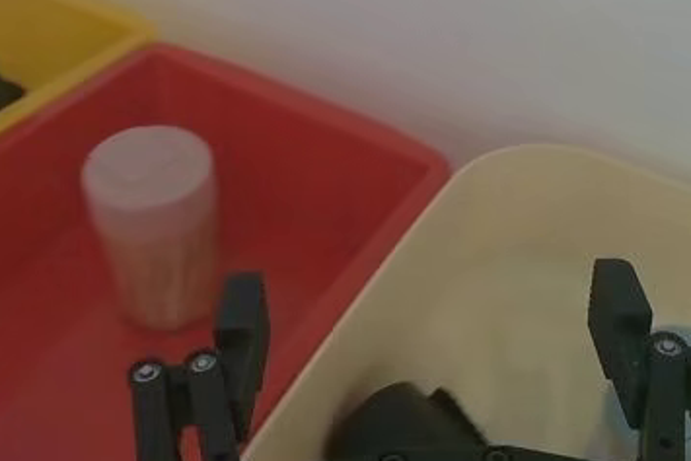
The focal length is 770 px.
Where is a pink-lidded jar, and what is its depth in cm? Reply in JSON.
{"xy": [150, 191], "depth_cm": 29.1}
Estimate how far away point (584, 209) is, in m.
0.345
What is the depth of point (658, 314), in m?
0.354
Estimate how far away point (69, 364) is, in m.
0.322
